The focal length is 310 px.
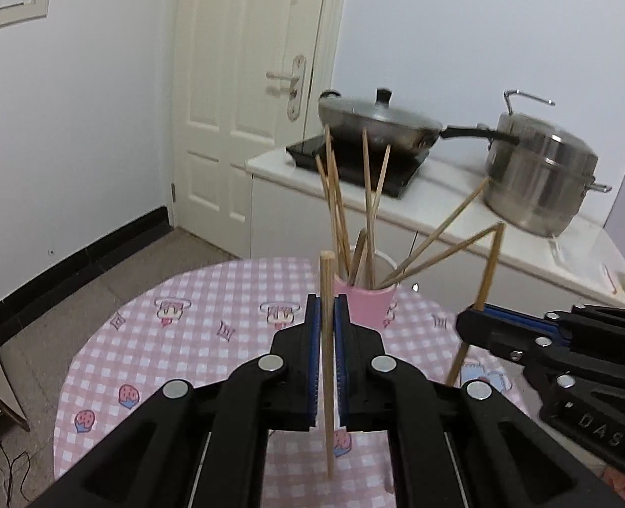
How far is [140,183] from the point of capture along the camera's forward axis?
1.518 meters

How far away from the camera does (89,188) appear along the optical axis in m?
1.227

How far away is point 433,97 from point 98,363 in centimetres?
103.3

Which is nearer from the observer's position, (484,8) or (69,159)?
(484,8)

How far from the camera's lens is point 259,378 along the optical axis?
7.7cm

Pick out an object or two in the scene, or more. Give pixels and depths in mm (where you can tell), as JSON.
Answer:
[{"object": "single chopstick", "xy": [326, 289]}, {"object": "table", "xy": [206, 318], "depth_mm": 385}]

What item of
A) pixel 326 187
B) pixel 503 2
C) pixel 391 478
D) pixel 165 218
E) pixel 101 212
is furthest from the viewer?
pixel 165 218

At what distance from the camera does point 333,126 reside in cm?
65.7

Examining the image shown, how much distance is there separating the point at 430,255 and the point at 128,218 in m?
1.624

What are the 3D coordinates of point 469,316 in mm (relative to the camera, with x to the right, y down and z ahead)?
(77, 32, 136)

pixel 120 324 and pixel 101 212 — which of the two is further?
pixel 101 212

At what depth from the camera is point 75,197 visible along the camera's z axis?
116.8cm

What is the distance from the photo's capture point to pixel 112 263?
55.61 inches

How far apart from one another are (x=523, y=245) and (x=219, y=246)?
4.867 ft

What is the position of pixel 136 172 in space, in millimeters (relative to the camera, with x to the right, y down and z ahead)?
(-983, -427, 1460)

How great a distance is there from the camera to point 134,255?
150.0 centimetres

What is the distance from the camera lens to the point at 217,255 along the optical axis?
63.59 inches
